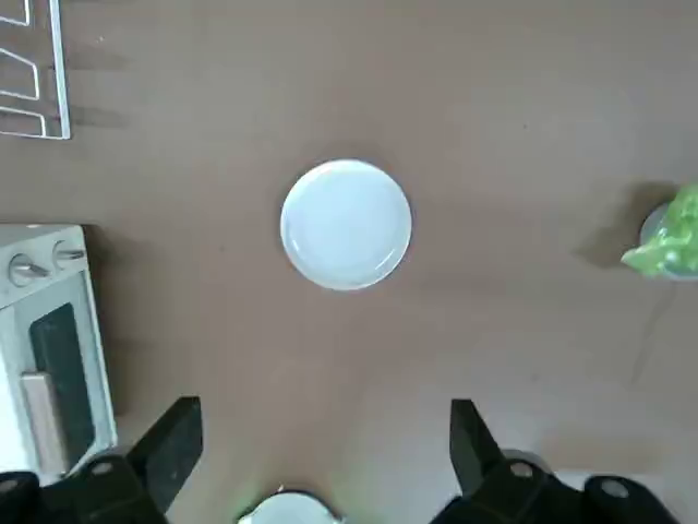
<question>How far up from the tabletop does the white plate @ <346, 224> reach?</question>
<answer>16 millimetres</answer>
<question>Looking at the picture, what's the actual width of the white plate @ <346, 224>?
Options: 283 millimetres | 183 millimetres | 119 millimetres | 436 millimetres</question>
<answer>183 millimetres</answer>
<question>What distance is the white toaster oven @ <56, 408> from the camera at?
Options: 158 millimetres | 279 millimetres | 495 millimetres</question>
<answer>495 millimetres</answer>
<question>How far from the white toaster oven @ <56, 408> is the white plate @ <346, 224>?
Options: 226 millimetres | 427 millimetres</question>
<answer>427 millimetres</answer>
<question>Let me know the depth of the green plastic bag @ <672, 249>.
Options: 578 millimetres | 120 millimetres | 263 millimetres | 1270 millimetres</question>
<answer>578 millimetres</answer>
